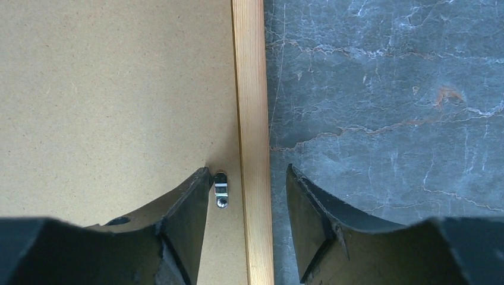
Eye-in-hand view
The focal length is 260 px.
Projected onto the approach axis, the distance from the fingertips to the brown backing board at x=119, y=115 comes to 0.027 metres.
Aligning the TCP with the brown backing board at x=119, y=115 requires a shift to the left.
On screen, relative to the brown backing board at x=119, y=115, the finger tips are lower.
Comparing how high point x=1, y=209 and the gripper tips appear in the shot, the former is lower.
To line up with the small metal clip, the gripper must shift left.
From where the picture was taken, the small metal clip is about 0.155 metres away.
